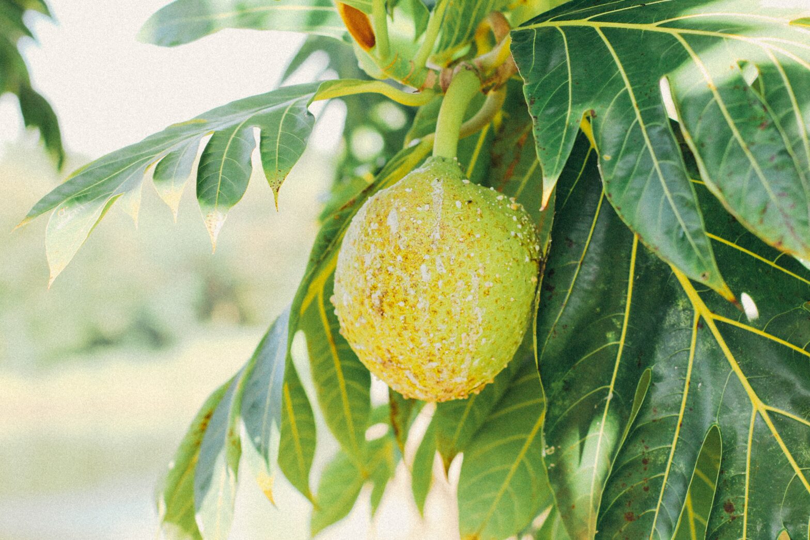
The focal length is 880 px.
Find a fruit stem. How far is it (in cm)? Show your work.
Pixel: (454, 112)
Endpoints: (439, 156), (468, 67)
Span in the image = sqrt((468 - 439)^2 + (156 - 67)^2) = 94 px
True span: about 6.1 cm
Distance from the camera = focal length * true span / span in the image = 880 * 6.1 / 94 = 57.1 cm
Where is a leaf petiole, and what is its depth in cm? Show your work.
Pixel: (372, 88)
Endpoints: (318, 87), (432, 96)
Span in the image = sqrt((432 - 318)^2 + (96 - 87)^2) = 114 px
True span: about 7.2 cm
Distance from the camera = focal length * true span / span in the image = 880 * 7.2 / 114 = 55.6 cm
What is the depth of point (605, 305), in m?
0.576
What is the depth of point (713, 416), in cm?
56.0
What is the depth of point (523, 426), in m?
0.754
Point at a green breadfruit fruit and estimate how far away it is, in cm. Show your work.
Pixel: (436, 283)
Endpoints: (420, 398), (453, 159)
Span in the image = sqrt((453 - 420)^2 + (398 - 159)^2) = 241 px
True span: about 14.7 cm
Distance from the camera = focal length * true span / span in the image = 880 * 14.7 / 241 = 53.7 cm
